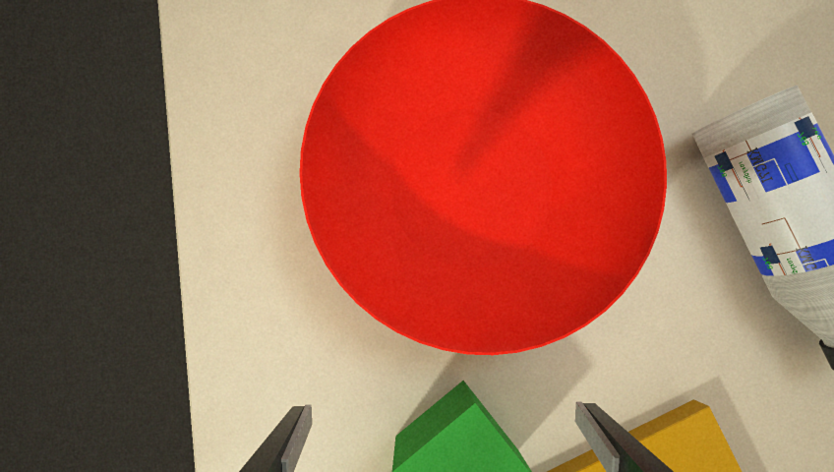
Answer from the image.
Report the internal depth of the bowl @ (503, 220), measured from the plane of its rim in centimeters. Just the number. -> 4
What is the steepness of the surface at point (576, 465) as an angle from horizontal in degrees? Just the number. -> 89
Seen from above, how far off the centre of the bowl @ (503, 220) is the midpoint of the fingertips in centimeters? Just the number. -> 10
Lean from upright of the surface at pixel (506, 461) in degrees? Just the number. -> 90
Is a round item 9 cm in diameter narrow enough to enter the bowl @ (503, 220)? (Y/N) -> Y
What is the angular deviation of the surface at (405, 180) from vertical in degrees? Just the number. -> 90
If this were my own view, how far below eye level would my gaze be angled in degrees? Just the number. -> 85
